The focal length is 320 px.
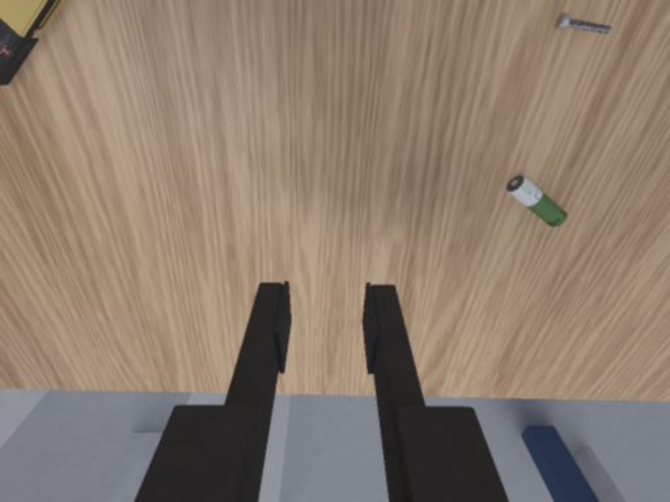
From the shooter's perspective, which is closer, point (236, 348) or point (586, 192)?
point (586, 192)

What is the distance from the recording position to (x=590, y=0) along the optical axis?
179 millimetres

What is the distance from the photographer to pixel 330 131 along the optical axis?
0.213 metres

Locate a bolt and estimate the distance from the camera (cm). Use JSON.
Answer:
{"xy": [579, 24], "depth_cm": 18.0}

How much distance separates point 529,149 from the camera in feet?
0.728

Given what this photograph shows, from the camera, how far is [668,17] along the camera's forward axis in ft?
0.602

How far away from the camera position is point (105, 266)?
26.7 centimetres

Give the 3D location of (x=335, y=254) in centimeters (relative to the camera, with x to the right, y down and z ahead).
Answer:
(0.1, 0.3, 26.5)

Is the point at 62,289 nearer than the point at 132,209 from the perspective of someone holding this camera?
No

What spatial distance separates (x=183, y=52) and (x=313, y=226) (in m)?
0.136

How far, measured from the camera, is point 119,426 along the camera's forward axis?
5.650ft

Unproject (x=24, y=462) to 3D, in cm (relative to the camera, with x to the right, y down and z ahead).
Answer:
(-184.2, 125.2, 189.9)

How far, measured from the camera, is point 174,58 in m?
0.190

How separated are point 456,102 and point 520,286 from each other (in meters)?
0.175

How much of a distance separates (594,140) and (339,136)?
175 mm

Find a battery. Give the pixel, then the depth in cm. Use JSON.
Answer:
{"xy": [537, 200], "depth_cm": 22.7}

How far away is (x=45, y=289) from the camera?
27.9cm

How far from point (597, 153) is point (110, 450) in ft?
8.231

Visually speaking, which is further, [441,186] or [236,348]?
[236,348]
